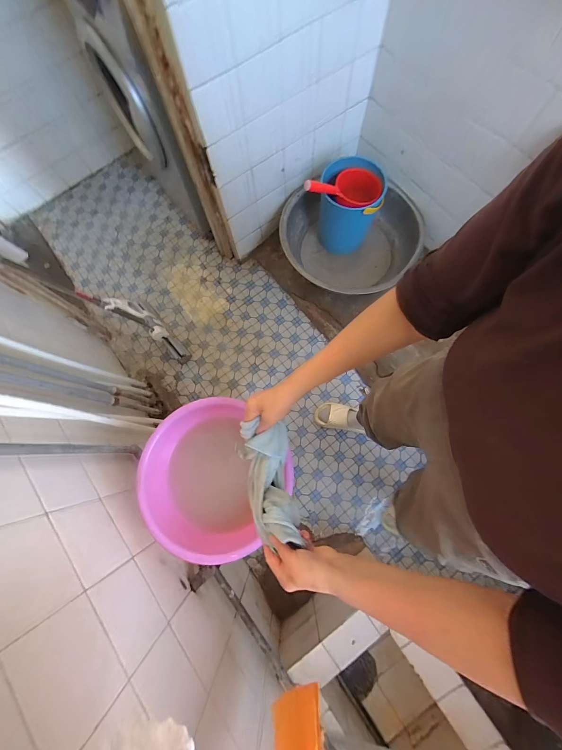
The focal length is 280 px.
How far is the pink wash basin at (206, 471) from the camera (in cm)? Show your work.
Edge pixels: (201, 398), (201, 565)
Real size ≈ 41.7 cm
Size in the image = 565 − 398 = 167 px
Depth = focal length × real size / size in the image = 280 × 41.7 / 167 = 69.9 cm
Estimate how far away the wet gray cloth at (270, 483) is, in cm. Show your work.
Edge pixels: (258, 419), (279, 541)
Real size ≈ 20.7 cm
Size in the image = √((279 − 258)² + (541 − 419)²) = 124 px
Depth = focal length × real size / size in the image = 280 × 20.7 / 124 = 46.7 cm
